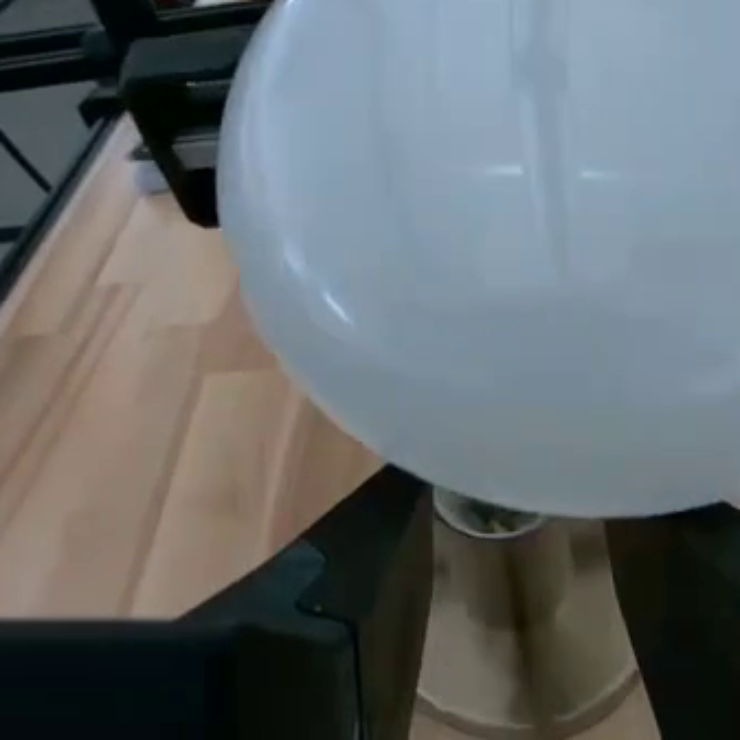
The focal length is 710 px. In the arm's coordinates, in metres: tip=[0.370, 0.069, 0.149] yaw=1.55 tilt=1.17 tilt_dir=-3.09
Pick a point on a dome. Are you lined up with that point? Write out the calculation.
Dome: pixel (593, 211)
Going straight down, the gripper lands at: (521, 471)
Gap right in the image ≈ 0.012 m
Gap up in the image ≈ -0.005 m (as if seen from straight overhead; perspective puts the point's pixel above the landing spot)
Image right, in the arm's axes = (cos(yaw), sin(yaw)) = (cos(1.55), sin(1.55)) = (0.021, 1.000)
Image up, in the arm's axes = (-sin(yaw), cos(yaw)) = (-1.000, 0.021)
Move = gap right · image right + gap up · image up = 0.012 · (0.021, 1.000) + (-0.005) · (-1.000, 0.021) = (0.005, 0.012) m
New position = tip + move = (0.370, 0.069) + (0.005, 0.012) = (0.375, 0.081) m
Distance to move = √(0.005² + 0.012²) = 0.013 m
Lined up (within 0.02 m)? 0.013 < 0.02, so yes
